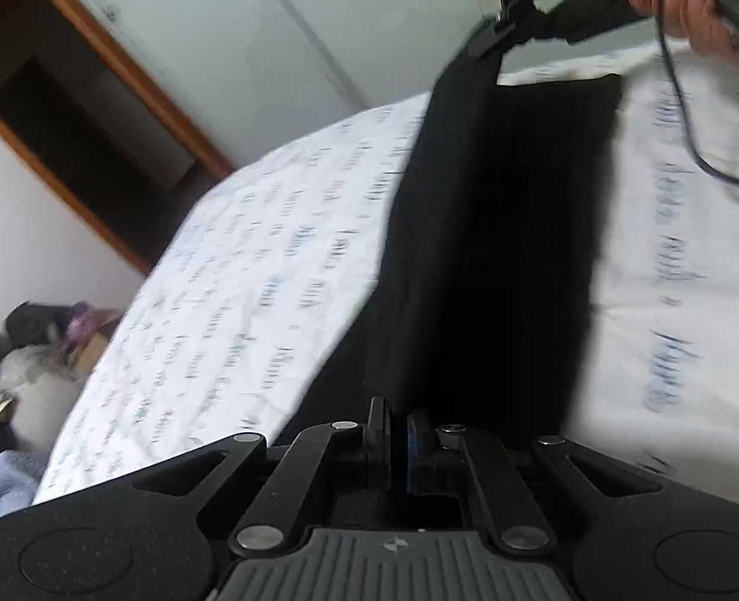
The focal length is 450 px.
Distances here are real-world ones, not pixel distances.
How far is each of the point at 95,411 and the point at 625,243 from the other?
0.615 m

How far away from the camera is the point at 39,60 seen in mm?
2385

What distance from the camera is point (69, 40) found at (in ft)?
7.680

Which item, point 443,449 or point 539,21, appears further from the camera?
point 539,21

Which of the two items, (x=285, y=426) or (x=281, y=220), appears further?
(x=281, y=220)

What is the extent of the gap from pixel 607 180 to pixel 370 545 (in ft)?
0.833

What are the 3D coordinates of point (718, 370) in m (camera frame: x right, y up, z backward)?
(0.143, -0.028, -0.143)

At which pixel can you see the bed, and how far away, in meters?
(703, 379), 0.147 meters

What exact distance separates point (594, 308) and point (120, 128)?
13.452ft

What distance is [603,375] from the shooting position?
0.593 ft

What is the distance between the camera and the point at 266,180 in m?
0.596

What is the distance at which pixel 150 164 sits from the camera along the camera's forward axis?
3.499 m

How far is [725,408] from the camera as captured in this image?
133 mm

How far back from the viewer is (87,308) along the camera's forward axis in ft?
6.650

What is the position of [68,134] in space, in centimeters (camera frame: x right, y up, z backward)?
(-231.0, 126.5, -271.6)

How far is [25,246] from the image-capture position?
6.338 feet

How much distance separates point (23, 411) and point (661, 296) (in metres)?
2.161

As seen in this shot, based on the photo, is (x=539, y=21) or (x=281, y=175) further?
(x=281, y=175)
